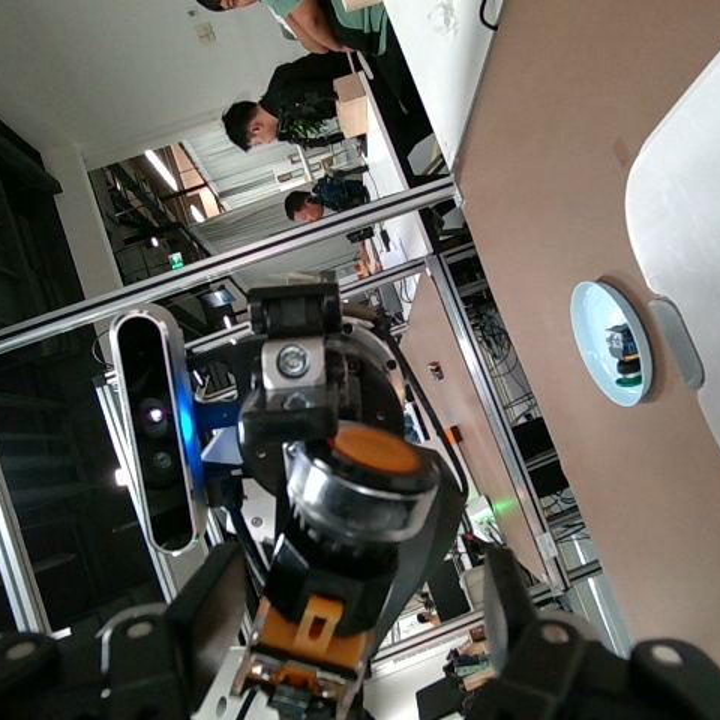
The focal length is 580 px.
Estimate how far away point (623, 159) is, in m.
0.645
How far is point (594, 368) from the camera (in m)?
0.892
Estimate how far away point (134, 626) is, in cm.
11.3
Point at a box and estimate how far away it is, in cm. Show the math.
Pixel: (351, 98)
Endpoints: (348, 76), (356, 135)
Size in pixels = √((356 − 348)² + (135 − 76)²) = 60 px
Actual size ≈ 22.6 cm
Depth = focal length × actual size ÷ size in pixels = 580 × 22.6 ÷ 60 = 218.5 cm
